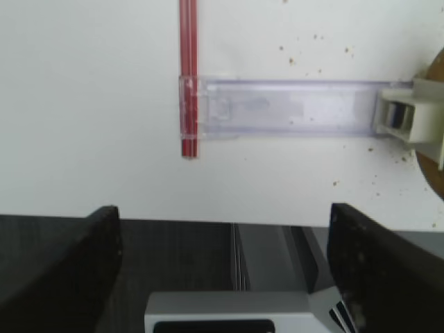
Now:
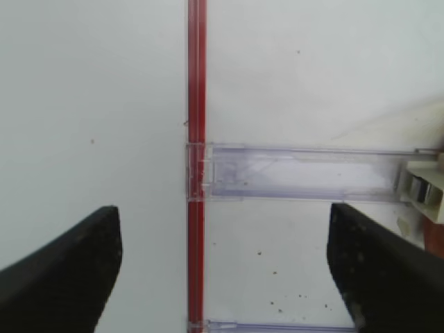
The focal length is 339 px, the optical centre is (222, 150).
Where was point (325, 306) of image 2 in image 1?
[345, 51]
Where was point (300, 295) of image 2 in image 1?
[314, 37]
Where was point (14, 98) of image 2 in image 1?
out of view
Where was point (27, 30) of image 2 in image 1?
out of view
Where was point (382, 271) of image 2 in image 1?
on the gripper
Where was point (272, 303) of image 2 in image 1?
[280, 50]
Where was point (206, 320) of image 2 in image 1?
[201, 79]
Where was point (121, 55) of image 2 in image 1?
out of view
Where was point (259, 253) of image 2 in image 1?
out of view
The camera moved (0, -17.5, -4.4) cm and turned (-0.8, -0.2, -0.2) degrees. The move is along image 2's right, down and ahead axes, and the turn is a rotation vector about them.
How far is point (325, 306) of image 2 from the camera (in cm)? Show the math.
Same point in image 1: (345, 51)
Lens distortion: small
Without the rotation = (345, 51) rotated by (0.8, 0.2, 0.2) degrees = (347, 46)
Parallax in y = 46 - 306 = -260 px
Pixels from centre = 46 - 150 = -104 px
Depth = (focal length * move down - pixels from centre * move ahead) / parallax = (339 * (-17.5) - (-104) * (-4.4)) / (-260) = (-5932.5 - 457.6) / (-260) = -6390.1 / (-260) = 24.6 cm
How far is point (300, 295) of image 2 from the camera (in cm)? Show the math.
Same point in image 1: (314, 37)
Lens distortion: small
Without the rotation = (314, 37) rotated by (0.8, 0.2, 0.2) degrees = (316, 32)
Parallax in y = 32 - 295 = -263 px
Pixels from centre = 32 - 150 = -118 px
Depth = (focal length * move down - pixels from centre * move ahead) / parallax = (339 * (-17.5) - (-118) * (-4.4)) / (-263) = (-5932.5 - 519.2) / (-263) = -6451.7 / (-263) = 24.5 cm
